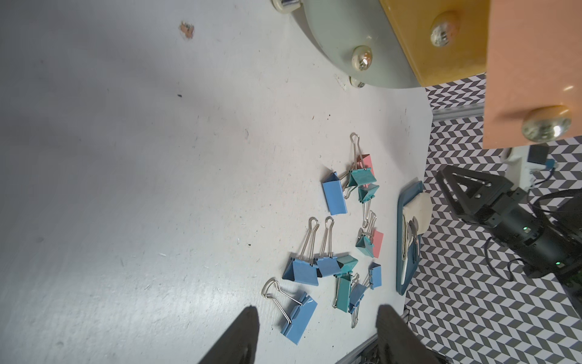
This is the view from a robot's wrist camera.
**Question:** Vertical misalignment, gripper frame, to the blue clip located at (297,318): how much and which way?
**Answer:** Down by 160 mm

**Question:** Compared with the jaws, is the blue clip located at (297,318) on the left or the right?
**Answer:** Left

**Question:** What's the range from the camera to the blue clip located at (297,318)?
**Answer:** 258 mm

